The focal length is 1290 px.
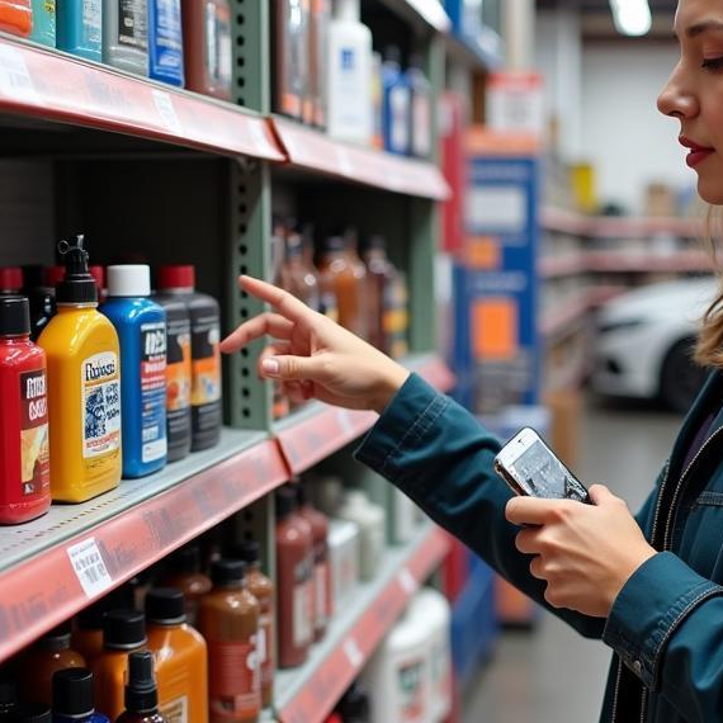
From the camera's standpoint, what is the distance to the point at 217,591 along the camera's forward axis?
6.07 ft

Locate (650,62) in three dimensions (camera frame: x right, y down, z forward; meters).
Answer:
(3.70, -3.83, 16.47)

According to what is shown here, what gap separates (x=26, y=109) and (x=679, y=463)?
2.45 feet

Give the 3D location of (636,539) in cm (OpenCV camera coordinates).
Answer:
(25, 16, 116)

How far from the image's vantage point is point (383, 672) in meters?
2.93

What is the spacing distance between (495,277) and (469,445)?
4542mm

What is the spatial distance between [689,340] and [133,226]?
815 centimetres

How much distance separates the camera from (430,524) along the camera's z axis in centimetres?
338

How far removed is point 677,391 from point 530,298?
5.09 meters

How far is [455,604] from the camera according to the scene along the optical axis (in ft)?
14.5

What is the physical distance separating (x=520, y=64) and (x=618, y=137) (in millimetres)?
9867

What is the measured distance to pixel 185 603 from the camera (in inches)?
72.0

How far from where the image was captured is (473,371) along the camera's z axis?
5.03m

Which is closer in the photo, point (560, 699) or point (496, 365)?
point (560, 699)

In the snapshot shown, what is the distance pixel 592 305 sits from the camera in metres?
14.7

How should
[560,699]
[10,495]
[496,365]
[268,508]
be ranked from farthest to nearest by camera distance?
[496,365]
[560,699]
[268,508]
[10,495]

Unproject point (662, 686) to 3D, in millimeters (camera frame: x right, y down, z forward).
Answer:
(259, 280, 1086)

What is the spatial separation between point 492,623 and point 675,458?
3740 mm

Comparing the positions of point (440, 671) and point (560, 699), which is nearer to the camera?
point (440, 671)

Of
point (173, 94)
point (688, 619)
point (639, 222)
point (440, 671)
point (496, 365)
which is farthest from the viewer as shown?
point (639, 222)

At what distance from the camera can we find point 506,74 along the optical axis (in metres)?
6.20

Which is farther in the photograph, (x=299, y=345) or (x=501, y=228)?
(x=501, y=228)

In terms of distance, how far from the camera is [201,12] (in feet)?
5.69
